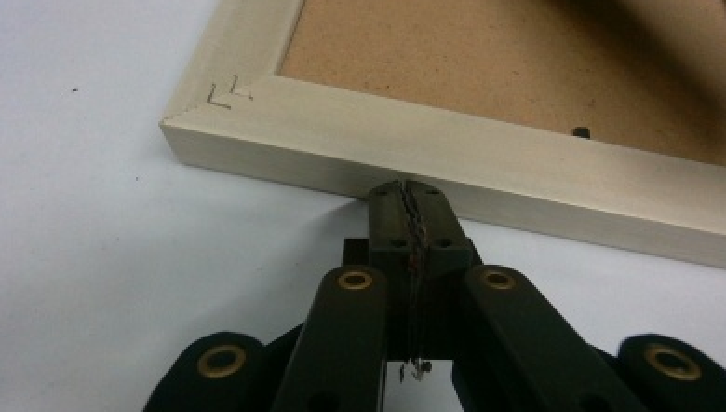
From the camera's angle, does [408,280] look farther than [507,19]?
No

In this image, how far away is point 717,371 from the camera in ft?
0.179

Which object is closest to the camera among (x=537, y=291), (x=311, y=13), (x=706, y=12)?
(x=537, y=291)

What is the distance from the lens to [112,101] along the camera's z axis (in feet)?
0.408

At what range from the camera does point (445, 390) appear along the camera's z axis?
0.086 metres

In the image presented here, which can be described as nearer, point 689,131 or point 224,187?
point 224,187

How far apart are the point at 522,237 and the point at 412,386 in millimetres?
58

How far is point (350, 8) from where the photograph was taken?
0.153m

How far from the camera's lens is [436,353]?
80 millimetres

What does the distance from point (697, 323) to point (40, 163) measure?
0.623ft

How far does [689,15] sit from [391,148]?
174 millimetres

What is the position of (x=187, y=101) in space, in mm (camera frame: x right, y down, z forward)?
(-49, -29, 113)

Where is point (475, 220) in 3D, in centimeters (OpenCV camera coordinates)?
(3.0, 0.4, 10.8)

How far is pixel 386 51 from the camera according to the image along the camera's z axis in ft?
0.469

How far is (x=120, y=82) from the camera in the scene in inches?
5.02

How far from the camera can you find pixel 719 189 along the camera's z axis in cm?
11.3

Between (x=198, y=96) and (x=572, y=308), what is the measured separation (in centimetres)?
11.9

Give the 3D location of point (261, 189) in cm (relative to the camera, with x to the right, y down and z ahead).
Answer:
(-2.9, -0.5, 11.7)

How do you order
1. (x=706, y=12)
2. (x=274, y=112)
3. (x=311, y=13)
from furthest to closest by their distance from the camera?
1. (x=706, y=12)
2. (x=311, y=13)
3. (x=274, y=112)

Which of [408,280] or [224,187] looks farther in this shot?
[224,187]

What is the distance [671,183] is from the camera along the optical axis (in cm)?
12.1

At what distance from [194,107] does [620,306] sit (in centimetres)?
13.1

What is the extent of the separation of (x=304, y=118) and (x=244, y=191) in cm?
3.1
